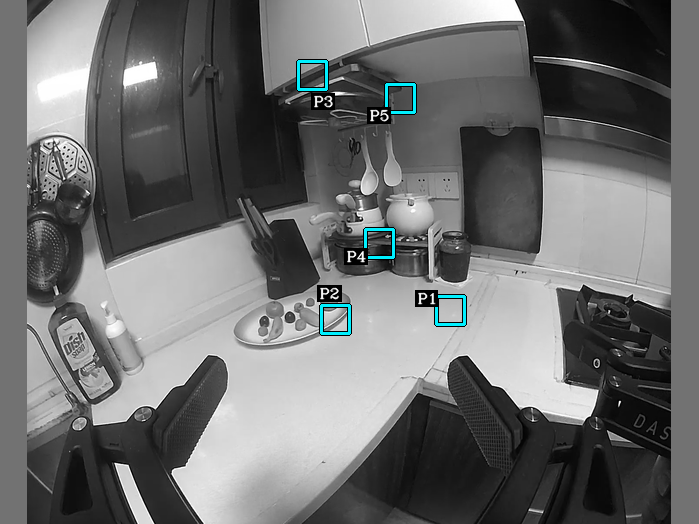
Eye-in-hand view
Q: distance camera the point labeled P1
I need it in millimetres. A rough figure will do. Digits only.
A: 629
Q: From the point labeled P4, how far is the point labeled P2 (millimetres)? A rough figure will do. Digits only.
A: 322
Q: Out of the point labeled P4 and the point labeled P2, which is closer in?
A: point labeled P2
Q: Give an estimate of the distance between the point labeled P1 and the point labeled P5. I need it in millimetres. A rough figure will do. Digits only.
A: 748
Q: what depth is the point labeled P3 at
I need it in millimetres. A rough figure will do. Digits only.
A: 644
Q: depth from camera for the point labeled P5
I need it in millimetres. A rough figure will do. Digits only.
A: 833
